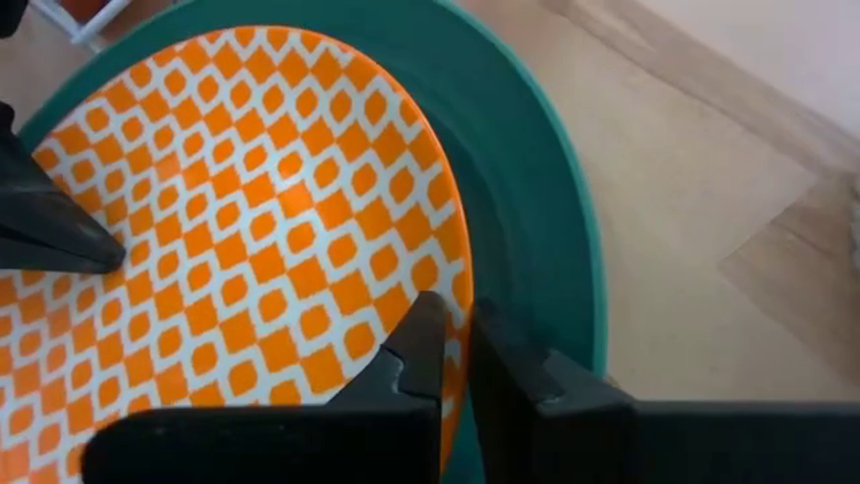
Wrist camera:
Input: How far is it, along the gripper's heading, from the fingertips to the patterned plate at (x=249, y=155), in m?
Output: 0.063 meters.
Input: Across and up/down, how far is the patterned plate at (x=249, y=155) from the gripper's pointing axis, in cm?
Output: 7.6 centimeters to the left, 2.8 centimeters up.
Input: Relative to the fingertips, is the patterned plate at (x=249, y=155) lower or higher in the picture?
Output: Higher.
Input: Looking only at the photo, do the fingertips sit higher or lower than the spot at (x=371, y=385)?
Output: Higher.
